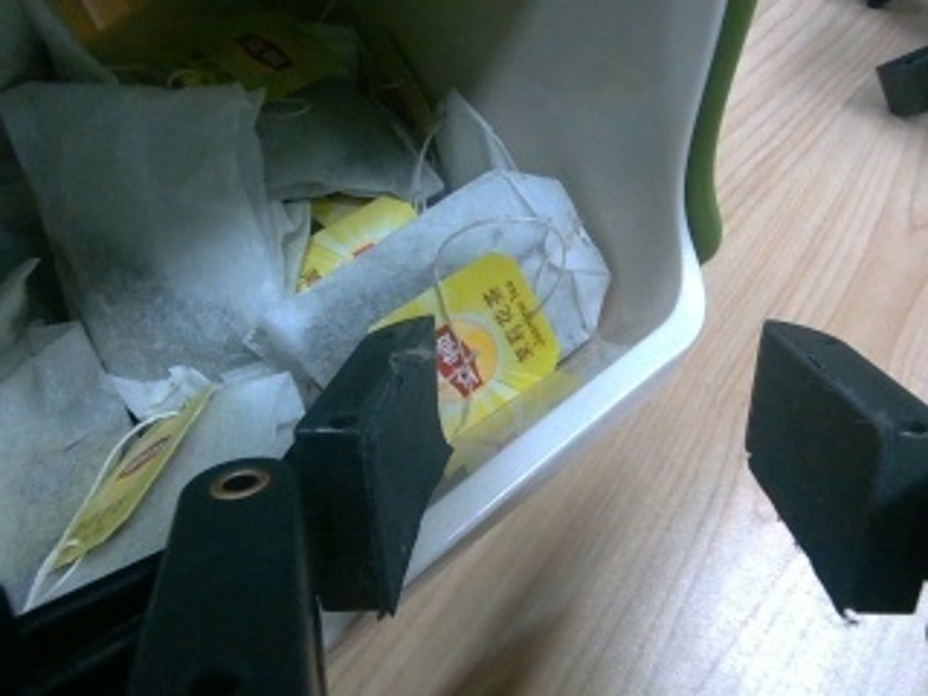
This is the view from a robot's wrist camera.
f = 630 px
Q1. Give me the depth of the yellow tag at x=500, y=349. [inches] Number only.
A1. 4.7

Q2. Tell me how wide the tea bag at x=140, y=155 is. [inches] Number only.
A2. 1.4

Q3. how far is the tea bag at x=140, y=155 from the yellow tag at x=500, y=349 in real life
[inches] Number only.
A3. 2.7

Q4. Looking at this photo, what's the depth of the tea bag at x=140, y=155 in inches? Number only.
A4. 4.1

